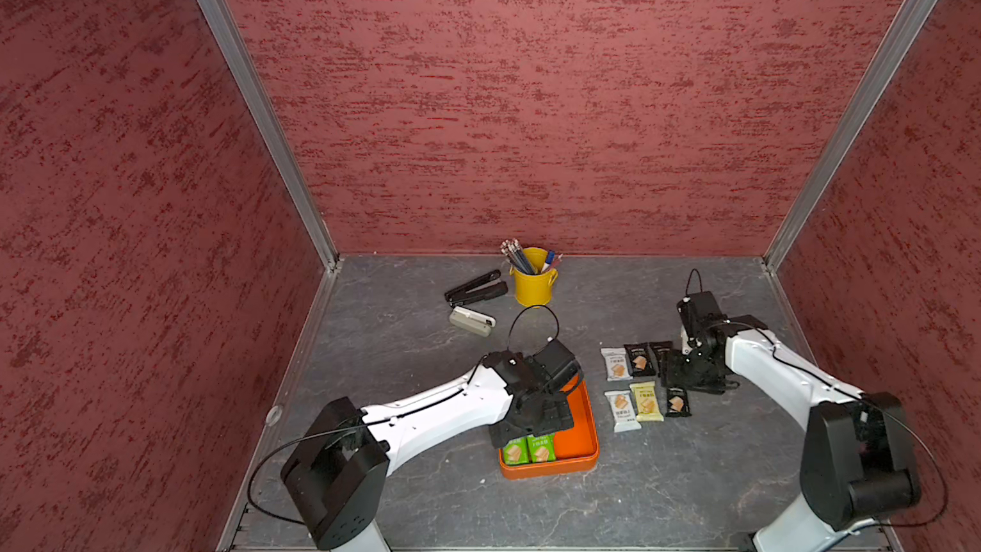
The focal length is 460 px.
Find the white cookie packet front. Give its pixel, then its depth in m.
(621, 407), 0.947 m
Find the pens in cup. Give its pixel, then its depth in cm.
(511, 248), 101.3 cm
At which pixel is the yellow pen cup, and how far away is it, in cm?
(533, 288), 109.9 cm
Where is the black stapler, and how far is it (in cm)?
(490, 284), 114.2 cm
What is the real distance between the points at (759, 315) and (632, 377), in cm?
38.1
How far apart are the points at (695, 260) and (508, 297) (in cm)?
51.6
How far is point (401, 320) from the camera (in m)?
1.10
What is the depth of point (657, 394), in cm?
97.7
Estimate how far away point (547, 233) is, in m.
1.22
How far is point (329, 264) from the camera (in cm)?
126.3
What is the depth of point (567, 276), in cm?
120.7
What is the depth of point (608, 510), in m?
0.84
